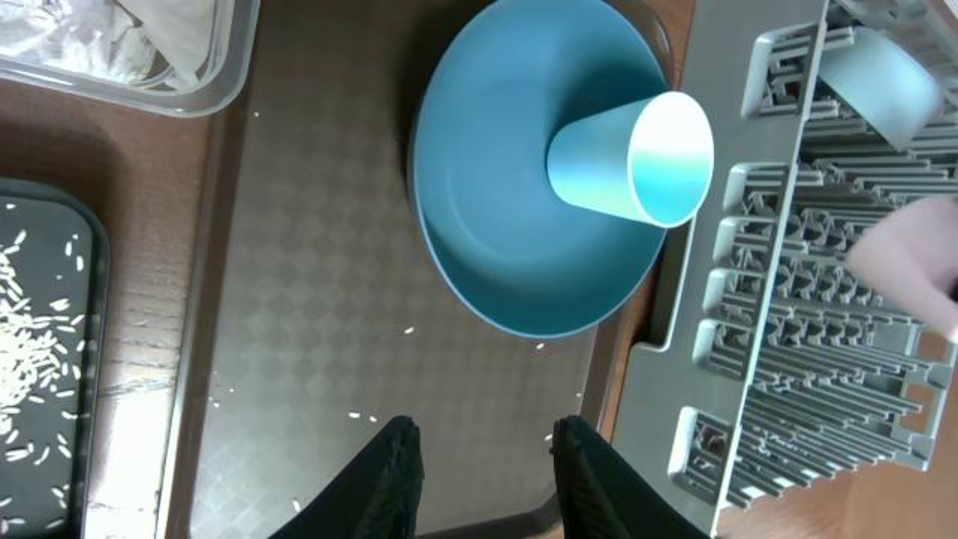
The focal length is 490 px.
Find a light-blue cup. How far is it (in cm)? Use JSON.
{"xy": [603, 159], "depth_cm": 27.5}
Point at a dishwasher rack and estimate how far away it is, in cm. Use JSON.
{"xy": [767, 404], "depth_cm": 49.3}
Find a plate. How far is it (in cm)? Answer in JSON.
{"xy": [544, 262], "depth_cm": 34.4}
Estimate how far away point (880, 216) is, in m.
0.538
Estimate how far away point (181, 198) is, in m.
0.229
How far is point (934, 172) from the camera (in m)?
0.550
